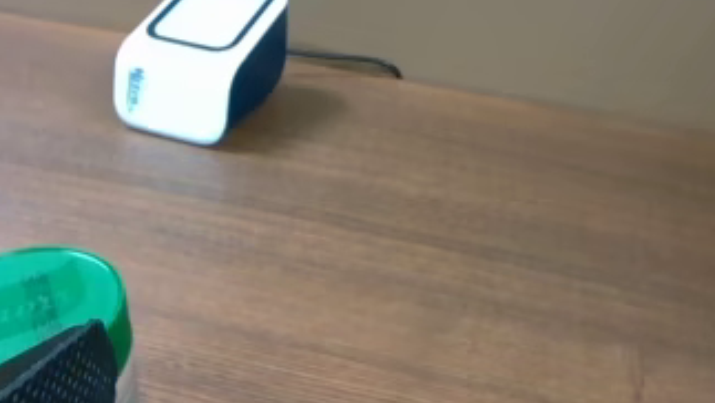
Prompt: What's the approach distance from the fingertips to the small round container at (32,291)? In centimetres, please.
Response: 11.6 cm

Prompt: Side offset from my fingertips to the small round container? In centimetres, please.
Response: 14.3 cm to the left

